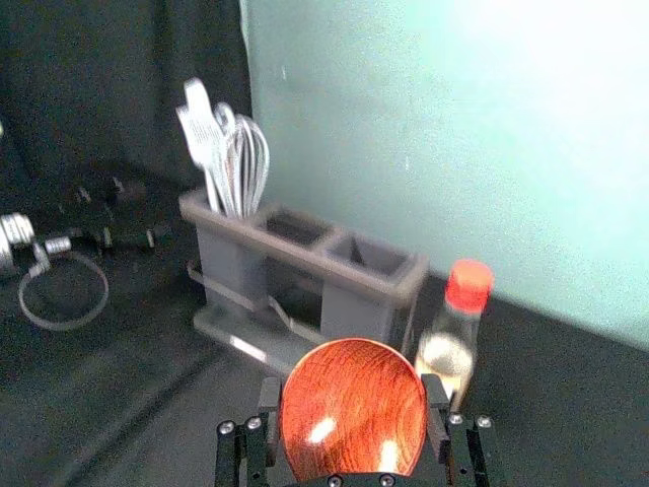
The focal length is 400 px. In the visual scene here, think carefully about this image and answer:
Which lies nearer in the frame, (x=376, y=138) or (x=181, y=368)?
(x=181, y=368)

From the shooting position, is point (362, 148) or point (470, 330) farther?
point (362, 148)

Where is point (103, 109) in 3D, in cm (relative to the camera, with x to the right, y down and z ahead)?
(-45.4, -28.0, 81.8)

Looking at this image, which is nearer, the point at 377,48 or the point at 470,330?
the point at 470,330

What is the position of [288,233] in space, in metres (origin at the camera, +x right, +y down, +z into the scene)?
(-0.034, -0.010, 0.385)

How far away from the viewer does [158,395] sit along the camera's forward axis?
0.385m

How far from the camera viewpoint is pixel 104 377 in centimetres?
39.9

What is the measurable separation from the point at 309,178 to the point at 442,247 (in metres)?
0.365

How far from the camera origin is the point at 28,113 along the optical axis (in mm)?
735

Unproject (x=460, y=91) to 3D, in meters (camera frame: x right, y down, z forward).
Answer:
(0.257, -0.286, 0.744)

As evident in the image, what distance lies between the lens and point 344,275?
0.997ft

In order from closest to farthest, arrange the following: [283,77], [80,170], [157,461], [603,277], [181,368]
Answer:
[157,461], [181,368], [603,277], [80,170], [283,77]

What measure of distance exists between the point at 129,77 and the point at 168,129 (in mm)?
136

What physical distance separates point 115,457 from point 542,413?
1.303ft

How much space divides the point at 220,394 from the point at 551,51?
710 mm

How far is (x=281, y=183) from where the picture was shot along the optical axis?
1.060 meters

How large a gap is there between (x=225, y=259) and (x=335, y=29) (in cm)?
62.9

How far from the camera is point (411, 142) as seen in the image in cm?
83.6

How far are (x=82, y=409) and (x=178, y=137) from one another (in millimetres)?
718

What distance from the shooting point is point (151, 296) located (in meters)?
0.505

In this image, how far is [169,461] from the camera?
33.6 cm

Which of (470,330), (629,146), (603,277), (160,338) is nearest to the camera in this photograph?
(470,330)

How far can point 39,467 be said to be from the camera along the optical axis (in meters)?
0.328
